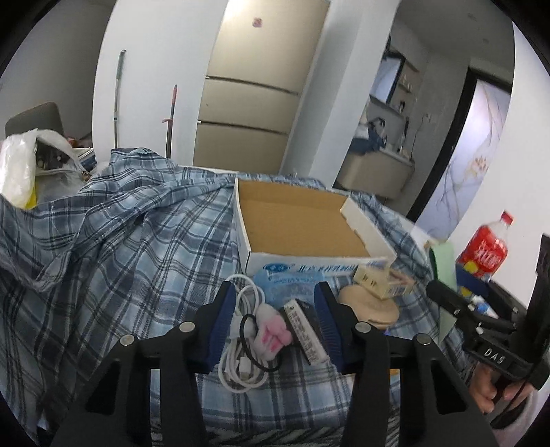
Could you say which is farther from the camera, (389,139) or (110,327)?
(389,139)

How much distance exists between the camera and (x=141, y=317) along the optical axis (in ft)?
0.511

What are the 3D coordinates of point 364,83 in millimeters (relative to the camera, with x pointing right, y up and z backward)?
(586, 980, -1044)

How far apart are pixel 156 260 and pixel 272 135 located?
1063 millimetres

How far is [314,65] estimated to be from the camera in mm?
1262

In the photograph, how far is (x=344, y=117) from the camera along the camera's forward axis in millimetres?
1196

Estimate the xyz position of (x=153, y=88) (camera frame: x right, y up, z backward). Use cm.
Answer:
(-86.1, 101.6, -105.8)

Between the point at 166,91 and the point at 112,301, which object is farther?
the point at 166,91

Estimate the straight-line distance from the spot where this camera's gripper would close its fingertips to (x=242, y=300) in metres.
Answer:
0.088

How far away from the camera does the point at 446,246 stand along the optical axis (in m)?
0.164

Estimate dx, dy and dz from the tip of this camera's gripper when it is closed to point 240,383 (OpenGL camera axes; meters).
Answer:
(-0.028, -0.087, -0.006)

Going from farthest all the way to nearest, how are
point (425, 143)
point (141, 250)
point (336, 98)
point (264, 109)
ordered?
1. point (425, 143)
2. point (336, 98)
3. point (264, 109)
4. point (141, 250)

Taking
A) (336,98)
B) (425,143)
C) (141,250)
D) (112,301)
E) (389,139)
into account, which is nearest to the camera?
(112,301)

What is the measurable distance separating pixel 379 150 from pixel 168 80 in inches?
64.43

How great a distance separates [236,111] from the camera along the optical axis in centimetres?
96.1

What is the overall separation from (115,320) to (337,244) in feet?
1.095

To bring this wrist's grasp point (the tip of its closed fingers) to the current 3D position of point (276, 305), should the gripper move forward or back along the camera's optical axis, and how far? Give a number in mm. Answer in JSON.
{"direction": "forward", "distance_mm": 71}

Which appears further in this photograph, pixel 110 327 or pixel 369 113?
pixel 369 113

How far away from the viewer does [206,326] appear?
0.261ft

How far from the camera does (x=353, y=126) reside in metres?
1.253

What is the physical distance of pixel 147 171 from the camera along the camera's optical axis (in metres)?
0.334

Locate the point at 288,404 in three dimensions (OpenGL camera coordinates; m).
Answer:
(0.012, -0.150, -0.138)

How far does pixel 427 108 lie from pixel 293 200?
7.312ft

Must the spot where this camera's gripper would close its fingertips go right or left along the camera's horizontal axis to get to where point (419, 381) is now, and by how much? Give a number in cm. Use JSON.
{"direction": "right", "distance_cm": 4.9}

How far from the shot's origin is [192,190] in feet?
1.118

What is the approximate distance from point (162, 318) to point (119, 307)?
4.9 cm

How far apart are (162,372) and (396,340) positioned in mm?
88
